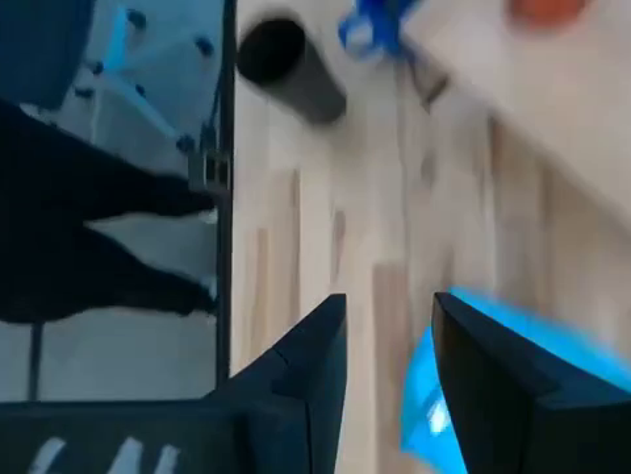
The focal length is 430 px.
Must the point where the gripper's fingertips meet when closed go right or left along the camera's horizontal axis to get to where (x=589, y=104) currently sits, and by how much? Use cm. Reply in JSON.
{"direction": "right", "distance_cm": 16.6}

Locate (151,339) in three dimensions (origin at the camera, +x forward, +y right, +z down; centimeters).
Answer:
(158.0, -58.1, 36.4)

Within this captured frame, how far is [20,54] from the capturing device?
1269mm

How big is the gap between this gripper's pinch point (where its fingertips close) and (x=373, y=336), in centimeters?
36.8

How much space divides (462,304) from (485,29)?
29.0 centimetres

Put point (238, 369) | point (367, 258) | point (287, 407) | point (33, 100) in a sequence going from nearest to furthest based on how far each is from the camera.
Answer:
point (287, 407)
point (367, 258)
point (238, 369)
point (33, 100)

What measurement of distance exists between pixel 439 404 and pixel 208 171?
368 mm

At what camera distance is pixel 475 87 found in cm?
30.6

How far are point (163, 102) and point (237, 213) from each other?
1.375m

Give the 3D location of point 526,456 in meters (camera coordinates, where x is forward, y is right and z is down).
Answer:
(0.059, 0.030, 0.032)

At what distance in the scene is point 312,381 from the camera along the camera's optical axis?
0.063m

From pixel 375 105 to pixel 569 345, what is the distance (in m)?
0.328

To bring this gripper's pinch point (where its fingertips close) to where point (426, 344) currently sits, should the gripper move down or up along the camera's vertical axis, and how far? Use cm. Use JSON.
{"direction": "down", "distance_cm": 9.1}

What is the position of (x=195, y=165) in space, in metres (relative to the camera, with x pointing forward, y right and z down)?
(0.523, -0.142, -0.085)

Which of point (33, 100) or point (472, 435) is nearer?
point (472, 435)

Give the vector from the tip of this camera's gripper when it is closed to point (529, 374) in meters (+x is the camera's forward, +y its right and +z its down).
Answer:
(-0.045, 0.012, 0.002)

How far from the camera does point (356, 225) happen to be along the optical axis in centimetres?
48.7

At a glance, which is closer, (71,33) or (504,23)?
(504,23)

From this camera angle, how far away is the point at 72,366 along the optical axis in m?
1.717

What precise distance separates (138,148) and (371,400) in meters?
1.533

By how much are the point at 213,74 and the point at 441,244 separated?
1452 mm

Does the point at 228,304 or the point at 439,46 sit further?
the point at 228,304

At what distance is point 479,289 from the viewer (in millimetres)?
424

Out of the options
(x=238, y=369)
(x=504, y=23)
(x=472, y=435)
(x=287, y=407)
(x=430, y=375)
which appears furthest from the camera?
(x=238, y=369)

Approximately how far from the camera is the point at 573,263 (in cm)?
39.2

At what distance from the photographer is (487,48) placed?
1.004 ft

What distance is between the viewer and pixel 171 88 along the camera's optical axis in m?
1.731
